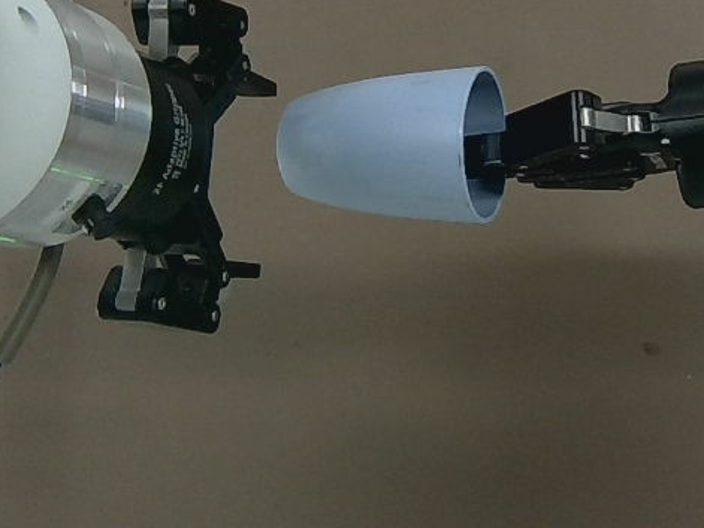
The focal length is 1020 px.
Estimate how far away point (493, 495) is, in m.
0.824
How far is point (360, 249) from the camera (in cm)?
84.2
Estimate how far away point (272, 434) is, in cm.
82.7
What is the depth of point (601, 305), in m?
0.841
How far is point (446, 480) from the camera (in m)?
0.829
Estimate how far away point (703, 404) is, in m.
0.837
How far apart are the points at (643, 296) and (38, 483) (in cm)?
51.2
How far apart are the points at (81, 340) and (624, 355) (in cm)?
44.7
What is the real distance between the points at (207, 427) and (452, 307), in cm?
22.3
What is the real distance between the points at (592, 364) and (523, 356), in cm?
5.7
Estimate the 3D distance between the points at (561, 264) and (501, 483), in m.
0.183
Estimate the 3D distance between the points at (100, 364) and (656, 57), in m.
0.525
